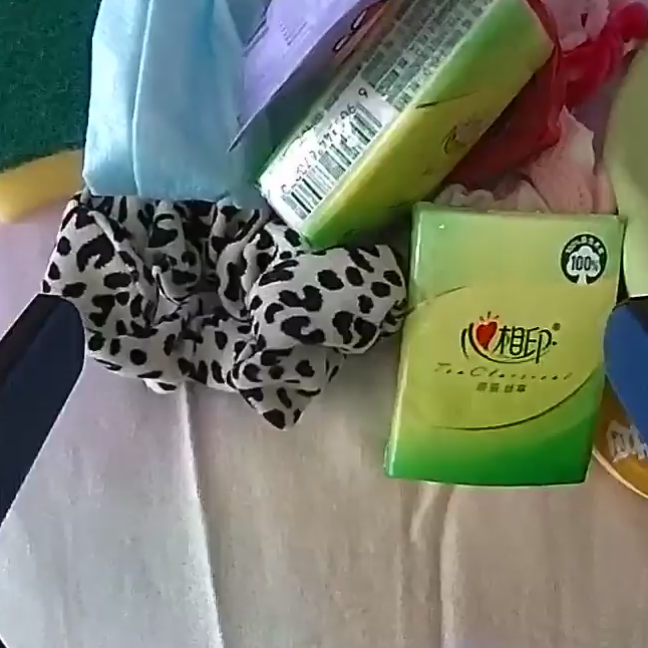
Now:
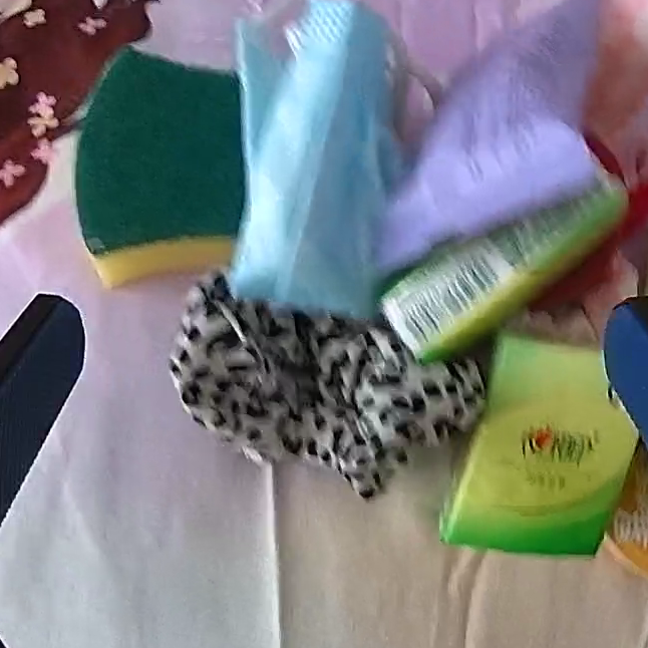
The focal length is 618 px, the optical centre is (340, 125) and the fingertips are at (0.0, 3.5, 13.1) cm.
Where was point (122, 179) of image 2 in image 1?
out of view
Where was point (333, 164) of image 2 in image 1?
[175, 21]
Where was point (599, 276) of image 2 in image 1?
[541, 137]
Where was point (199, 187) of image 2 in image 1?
[78, 97]
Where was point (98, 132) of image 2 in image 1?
out of view
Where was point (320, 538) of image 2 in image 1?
[249, 481]
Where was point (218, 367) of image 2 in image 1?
[94, 283]
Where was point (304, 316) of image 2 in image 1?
[194, 218]
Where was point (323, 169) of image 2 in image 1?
[161, 27]
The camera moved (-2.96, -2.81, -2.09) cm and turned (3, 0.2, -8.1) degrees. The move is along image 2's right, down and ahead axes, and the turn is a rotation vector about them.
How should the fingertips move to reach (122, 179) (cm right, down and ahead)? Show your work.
In image 1: out of view, so can't triangulate
Depth by eye ≈ 17.3 cm
Right of the camera ≈ -6.4 cm
Down from the camera ≈ 1.6 cm
Offset = (right, down, depth) - fingertips = (-6.4, 1.6, 17.3) - (0.0, 3.5, 13.1) = (-6.4, -1.9, 4.2) cm
Would the fingertips close on that exact spot? no
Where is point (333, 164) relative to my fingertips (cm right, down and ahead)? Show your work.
In image 1: (175, 21)
Lens distortion: small
Corrected for the turn = (175, 21) rotated by (-3, -0.2, 8.1) degrees = (188, 32)
Parallax in x = 188 - 333 = -145 px
Pixels from centre = 188 - 340 = -152 px
Depth = (focal length * move right - pixels from centre * move ahead) / parallax = (618 * (-2.96) - (-152) * (-2.09)) / (-145) = (-1829.28 - 317.68) / (-145) = -2146.96 / (-145) = 14.8 cm
Right of the camera = (x - centre x) * depth / focal length = (333 - 340) * 14.8 / 618 = -0.2 cm
Down from the camera = (y - centre y) * depth / focal length = (164 - 125) * 14.8 / 618 = 0.9 cm
Offset = (right, down, depth) - fingertips = (-0.2, 0.9, 14.8) - (0.0, 3.5, 13.1) = (-0.2, -2.6, 1.7) cm
Would the fingertips close on that exact spot? no
